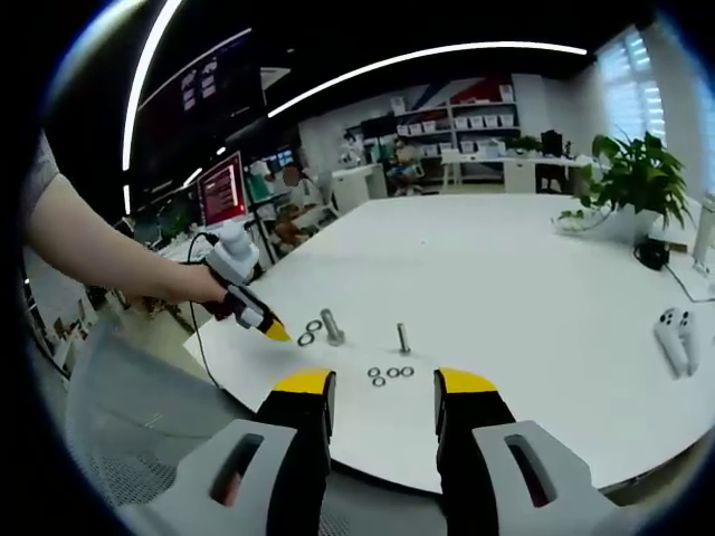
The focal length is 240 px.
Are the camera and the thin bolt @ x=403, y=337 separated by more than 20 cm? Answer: yes
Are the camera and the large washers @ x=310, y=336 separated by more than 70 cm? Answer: no
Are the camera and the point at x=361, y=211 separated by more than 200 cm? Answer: no
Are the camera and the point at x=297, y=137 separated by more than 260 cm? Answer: yes
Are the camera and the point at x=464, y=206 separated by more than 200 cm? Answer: no
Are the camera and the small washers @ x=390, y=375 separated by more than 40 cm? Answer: no
